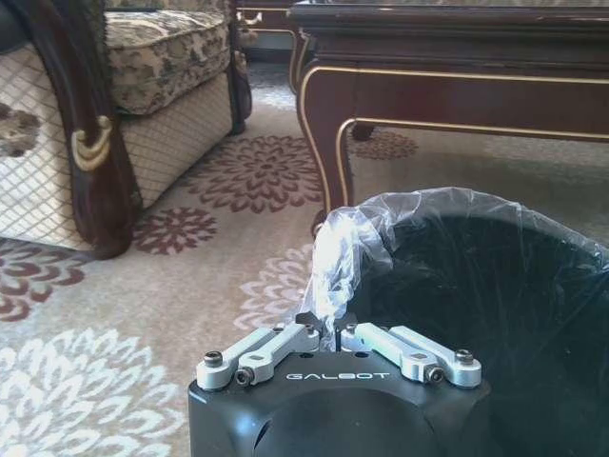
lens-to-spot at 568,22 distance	55 centimeters
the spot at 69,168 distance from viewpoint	73 centimeters
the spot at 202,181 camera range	120 centimeters
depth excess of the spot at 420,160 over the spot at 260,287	51 centimeters
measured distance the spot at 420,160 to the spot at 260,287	81 centimeters
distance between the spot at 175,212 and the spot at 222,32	56 centimeters
